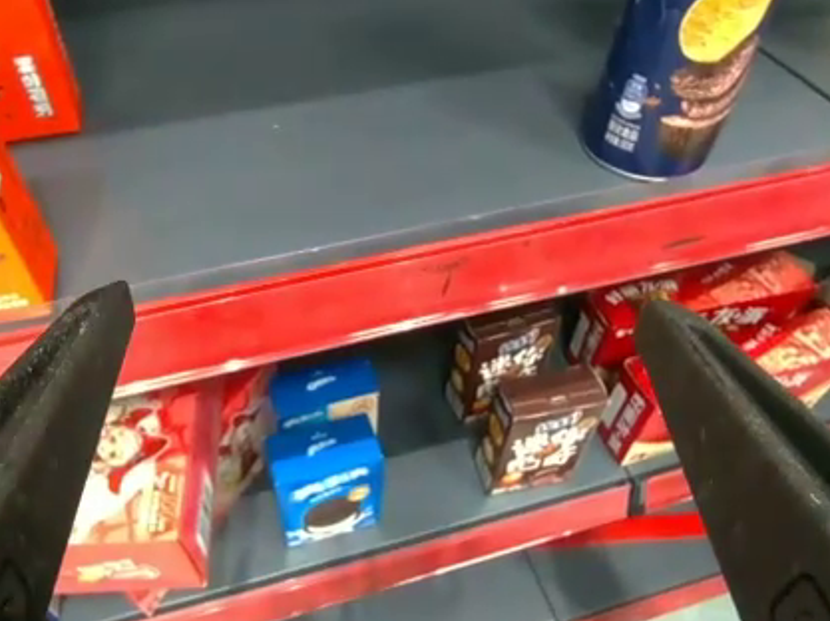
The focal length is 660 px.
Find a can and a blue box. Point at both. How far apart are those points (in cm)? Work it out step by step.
Can: pixel (683, 50), depth ≈ 28.3 cm
Blue box: pixel (325, 458), depth ≈ 55.9 cm
Difference in the image plane ≈ 27.4 cm
Depth difference = 55.9 - 28.3 = 27.6 cm
Straight-line distance = √(difference in the image plane² + depth difference²) = √(27.4² + 27.6²) = 38.9 cm
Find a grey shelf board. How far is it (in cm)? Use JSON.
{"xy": [329, 122], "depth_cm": 37.0}
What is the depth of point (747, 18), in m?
0.269
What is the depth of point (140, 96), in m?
0.391
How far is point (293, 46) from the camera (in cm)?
42.6
